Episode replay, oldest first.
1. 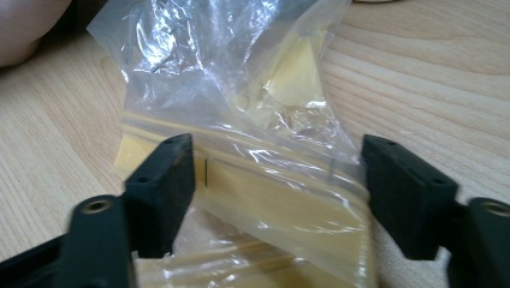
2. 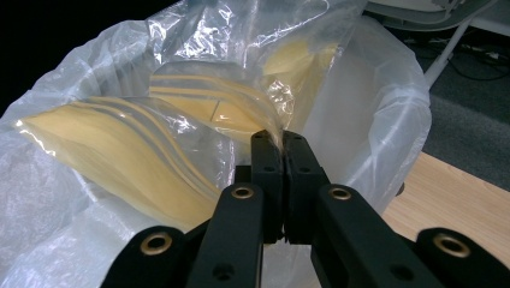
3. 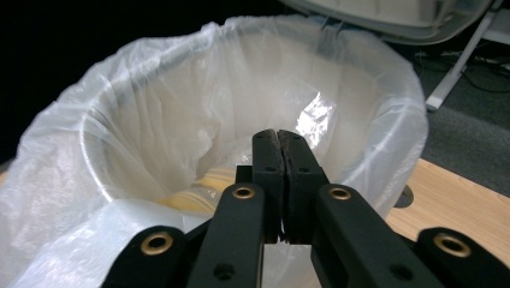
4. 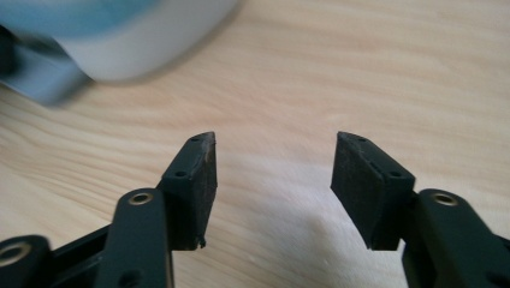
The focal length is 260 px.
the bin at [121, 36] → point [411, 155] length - 7.1 inches
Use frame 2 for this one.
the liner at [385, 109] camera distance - 5.9 inches
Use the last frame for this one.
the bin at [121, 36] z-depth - 6.1 inches
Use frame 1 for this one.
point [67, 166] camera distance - 5.1 inches
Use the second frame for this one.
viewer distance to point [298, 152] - 3.8 inches
